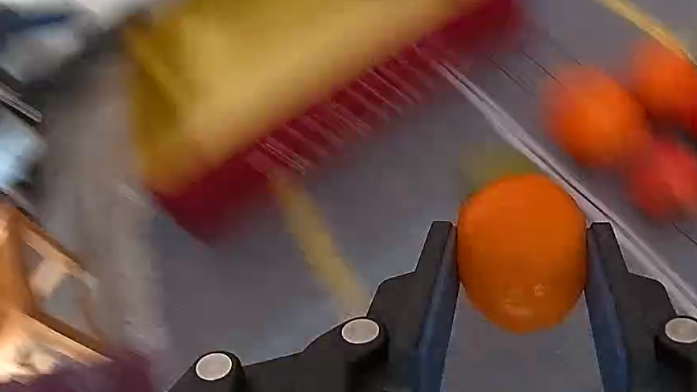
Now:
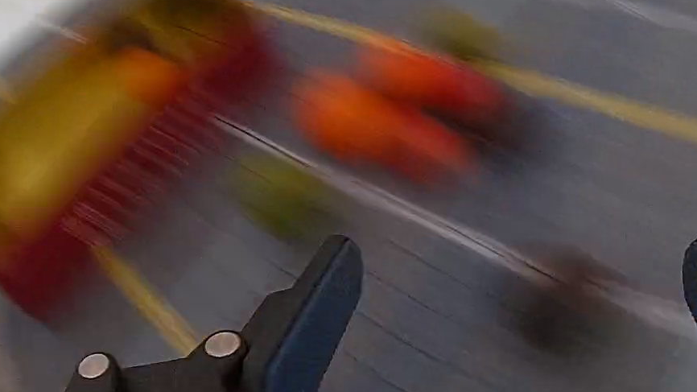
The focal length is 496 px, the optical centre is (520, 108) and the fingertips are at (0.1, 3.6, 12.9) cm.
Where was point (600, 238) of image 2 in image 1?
out of view
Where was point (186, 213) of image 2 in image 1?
[387, 165]
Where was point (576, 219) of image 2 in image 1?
out of view
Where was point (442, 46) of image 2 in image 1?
out of view
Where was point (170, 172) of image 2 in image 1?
[377, 116]
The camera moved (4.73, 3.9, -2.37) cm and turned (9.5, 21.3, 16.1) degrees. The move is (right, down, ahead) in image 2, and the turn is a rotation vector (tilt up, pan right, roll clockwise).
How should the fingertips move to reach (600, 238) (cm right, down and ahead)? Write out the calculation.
In image 1: out of view, so can't triangulate
Estimated depth ~ 20.8 cm
Right of the camera ~ 3.4 cm
Down from the camera ~ 5.6 cm
Offset = (right, down, depth) - fingertips = (3.4, 5.6, 20.8) - (0.1, 3.6, 12.9) = (3.3, 2.0, 7.9) cm
Between the fingers? no
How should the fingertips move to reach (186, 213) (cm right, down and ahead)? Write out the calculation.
In image 1: (387, 165)
Lens distortion: too large to triangulate
Estimated depth ~ 21.5 cm
Right of the camera ~ -17.7 cm
Down from the camera ~ 5.6 cm
Offset = (right, down, depth) - fingertips = (-17.7, 5.6, 21.5) - (0.1, 3.6, 12.9) = (-17.8, 2.0, 8.6) cm
Between the fingers? no
